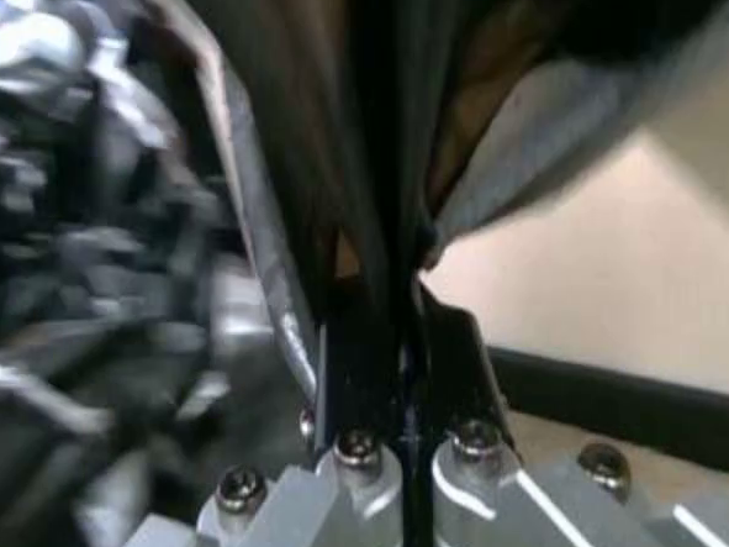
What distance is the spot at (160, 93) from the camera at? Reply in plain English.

The z-distance from the camera to the spot at (160, 93) is 27.7 in.

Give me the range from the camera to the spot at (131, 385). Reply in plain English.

The range from the camera to the spot at (131, 385) is 24.0 in.

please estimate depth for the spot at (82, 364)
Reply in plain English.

Relative to the camera, the spot at (82, 364) sits at a depth of 23.9 in.

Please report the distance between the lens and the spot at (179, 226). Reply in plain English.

The camera is separated from the spot at (179, 226) by 27.1 in.

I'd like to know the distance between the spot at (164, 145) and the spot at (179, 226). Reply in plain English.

The distance from the spot at (164, 145) to the spot at (179, 226) is 2.9 in.

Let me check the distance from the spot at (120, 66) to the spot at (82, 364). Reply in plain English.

The estimated distance from the spot at (82, 364) to the spot at (120, 66) is 11.0 in.

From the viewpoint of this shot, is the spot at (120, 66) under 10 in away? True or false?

False

